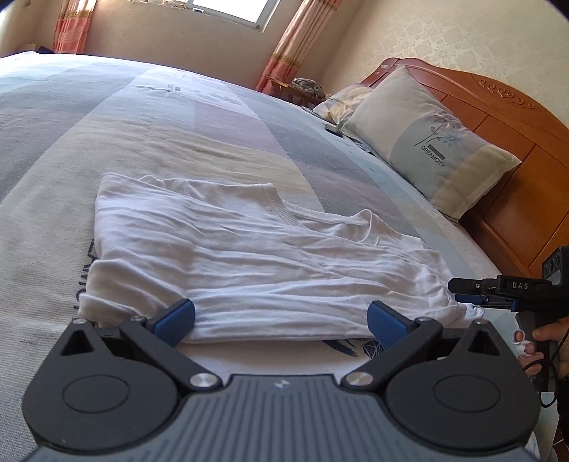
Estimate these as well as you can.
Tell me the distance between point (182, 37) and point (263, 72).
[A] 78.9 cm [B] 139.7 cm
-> A
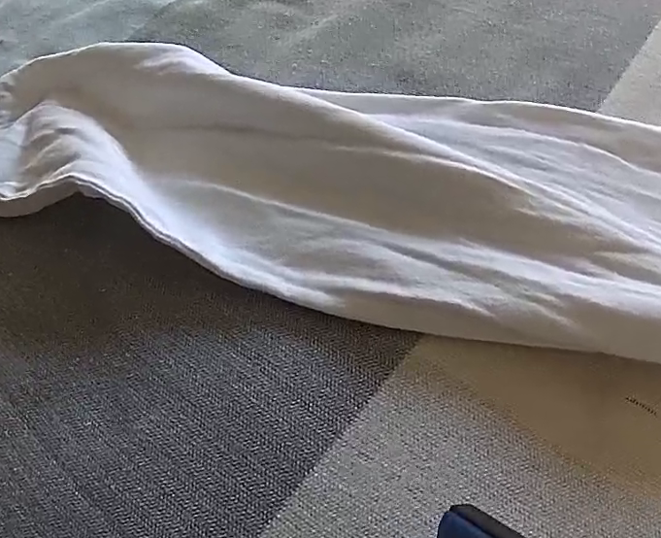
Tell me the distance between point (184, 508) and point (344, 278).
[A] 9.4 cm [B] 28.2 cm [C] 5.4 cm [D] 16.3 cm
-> A
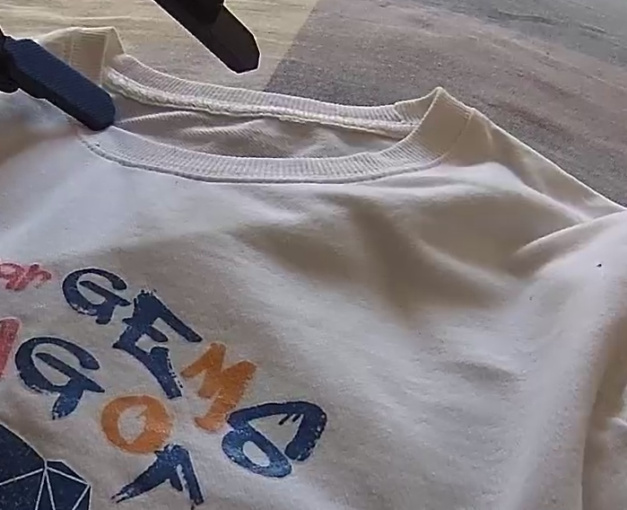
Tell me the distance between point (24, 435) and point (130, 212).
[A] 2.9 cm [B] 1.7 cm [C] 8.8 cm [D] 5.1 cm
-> C
